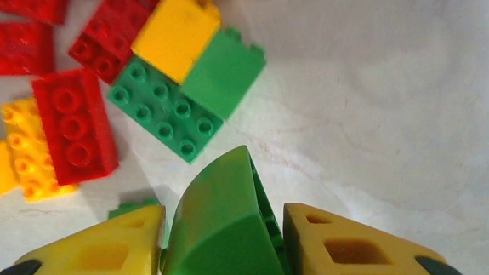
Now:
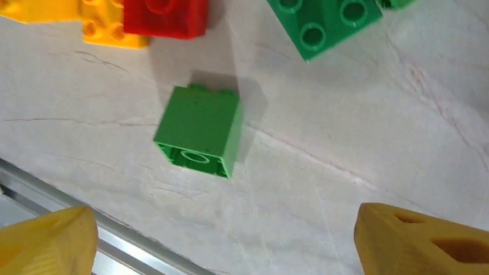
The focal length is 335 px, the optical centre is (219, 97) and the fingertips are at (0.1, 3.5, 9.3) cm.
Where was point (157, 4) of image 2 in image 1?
[79, 159]
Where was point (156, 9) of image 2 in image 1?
[79, 163]
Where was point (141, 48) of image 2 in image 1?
[75, 192]
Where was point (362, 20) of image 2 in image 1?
[212, 130]
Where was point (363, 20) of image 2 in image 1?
[212, 129]
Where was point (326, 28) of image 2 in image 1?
[193, 141]
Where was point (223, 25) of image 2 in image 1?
[130, 155]
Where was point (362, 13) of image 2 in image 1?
[210, 126]
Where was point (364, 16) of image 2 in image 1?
[212, 127]
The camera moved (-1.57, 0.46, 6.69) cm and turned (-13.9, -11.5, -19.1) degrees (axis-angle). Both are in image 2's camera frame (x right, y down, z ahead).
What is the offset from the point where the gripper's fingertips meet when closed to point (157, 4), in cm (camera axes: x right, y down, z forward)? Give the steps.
Same point in image 1: (79, 159)
Lens distortion: small
Without the rotation = (79, 159) rotated by (13.9, 11.5, 19.1) degrees = (153, 42)
Shift in y = 42 - 4 = 38 px
Pixels from centre = 42 - 97 = -55 px
Depth = (focal length * move down - pixels from centre * move ahead) / shift = (335 * 0.46 - (-55) * 6.69) / 38 = (154.1 - (-367.95)) / 38 = 522.05 / 38 = 13.7 cm
Right of the camera = (x - centre x) * depth / focal length = (157 - 219) * 13.7 / 335 = -2.5 cm
Down from the camera = (y - centre y) * depth / focal length = (4 - 97) * 13.7 / 335 = -3.8 cm
From the fingertips = (right, down, depth) - fingertips = (-2.5, -3.8, 13.7) - (0.1, 3.5, 9.3) = (-2.6, -7.3, 4.4) cm
Between the fingers? no
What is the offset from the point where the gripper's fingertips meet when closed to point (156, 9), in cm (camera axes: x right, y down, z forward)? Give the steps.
Same point in image 1: (79, 163)
Lens distortion: small
Without the rotation = (79, 163) rotated by (13.9, 11.5, 19.1) degrees = (153, 45)
Shift in y = 45 - 9 = 36 px
Pixels from centre = 45 - 97 = -52 px
Depth = (focal length * move down - pixels from centre * move ahead) / shift = (335 * 0.46 - (-52) * 6.69) / 36 = (154.1 - (-347.88)) / 36 = 501.98 / 36 = 13.9 cm
Right of the camera = (x - centre x) * depth / focal length = (156 - 219) * 13.9 / 335 = -2.6 cm
Down from the camera = (y - centre y) * depth / focal length = (9 - 97) * 13.9 / 335 = -3.7 cm
From the fingertips = (right, down, depth) - fingertips = (-2.6, -3.7, 13.9) - (0.1, 3.5, 9.3) = (-2.7, -7.2, 4.6) cm
Between the fingers? no
